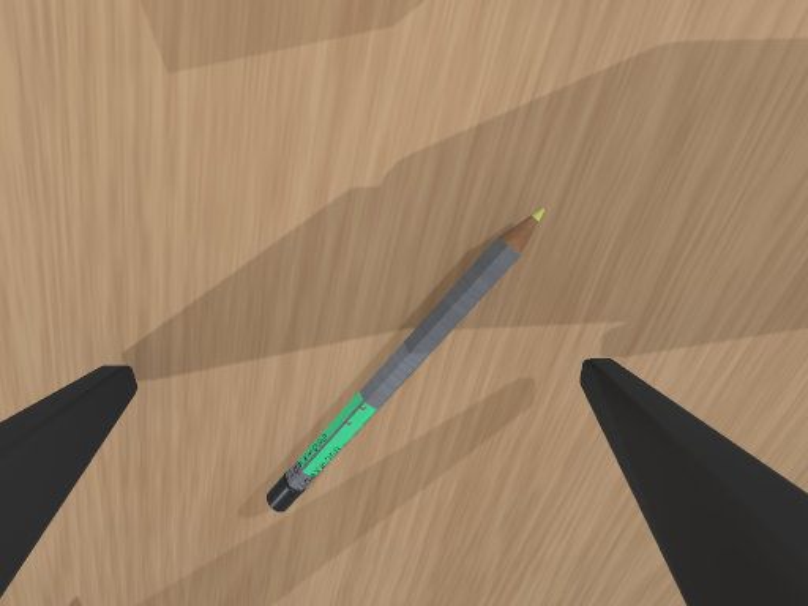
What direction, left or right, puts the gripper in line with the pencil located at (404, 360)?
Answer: right
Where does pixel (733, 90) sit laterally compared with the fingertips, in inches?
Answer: right: 3.1
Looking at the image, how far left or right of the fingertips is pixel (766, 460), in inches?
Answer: right: 4.7
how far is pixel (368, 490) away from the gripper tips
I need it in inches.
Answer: 1.8
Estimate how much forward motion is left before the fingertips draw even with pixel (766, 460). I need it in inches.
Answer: 0.4
